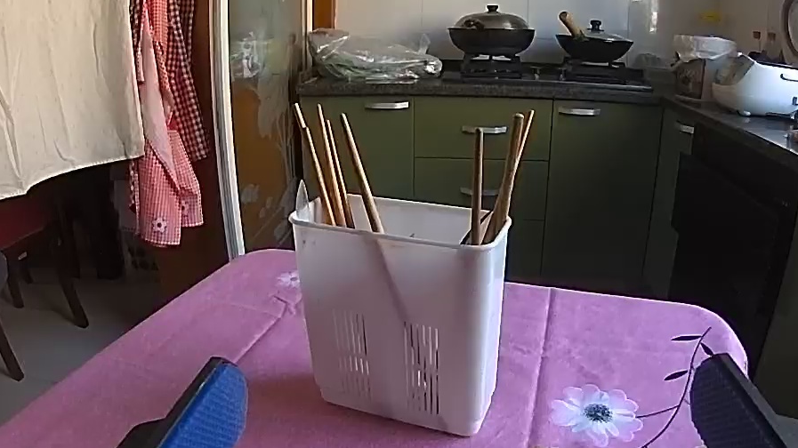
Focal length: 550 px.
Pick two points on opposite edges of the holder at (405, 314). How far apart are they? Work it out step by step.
Actual span ≈ 16.3 cm
Opposite edges: (383, 415), (402, 200)
Apparent span = √((402 - 383)² + (415 - 200)²) = 216 px
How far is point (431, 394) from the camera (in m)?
0.373
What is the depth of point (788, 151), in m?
1.022
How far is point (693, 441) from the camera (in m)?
0.366
